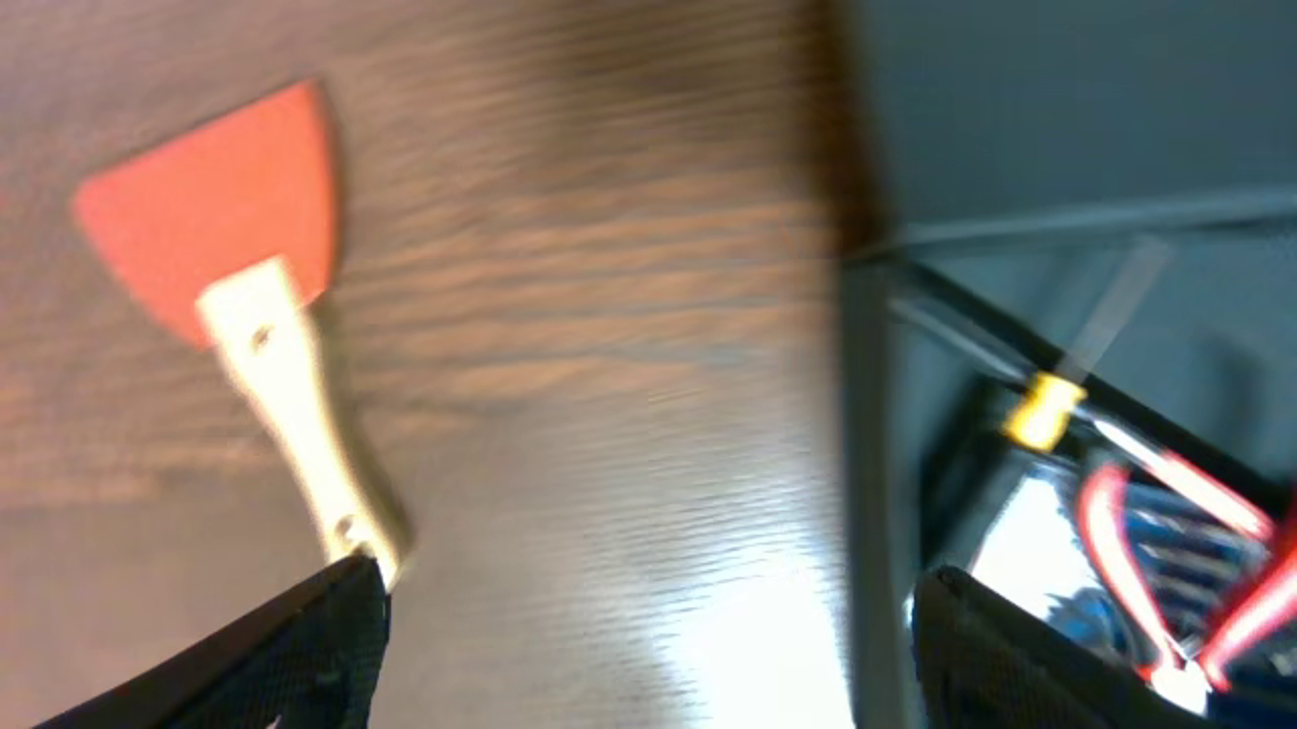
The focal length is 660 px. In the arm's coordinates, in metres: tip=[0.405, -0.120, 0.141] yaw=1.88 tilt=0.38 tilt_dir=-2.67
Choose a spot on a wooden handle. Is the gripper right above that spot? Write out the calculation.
Wooden handle: at (250, 304)
Where the gripper would land: (676, 424)
Offset right in the picture ≈ -0.155 m
Offset up in the picture ≈ 0.042 m
Picture right, in the arm's axes = (cos(yaw), sin(yaw)) = (cos(1.88), sin(1.88)) = (-0.304, 0.953)
Picture up, in the arm's axes = (-sin(yaw), cos(yaw)) = (-0.953, -0.304)
Move = offset right * picture right + offset up * picture up = -0.155 * (-0.304, 0.953) + 0.042 * (-0.953, -0.304) = (0.007, -0.160) m
Target = tip + move = (0.405, -0.120) + (0.007, -0.160) = (0.412, -0.280) m
Distance to move = sqrt(0.007^2 + (-0.160)^2) = 0.160 m
Lined up (within 0.02 m)? 0.160 >= 0.02, so no
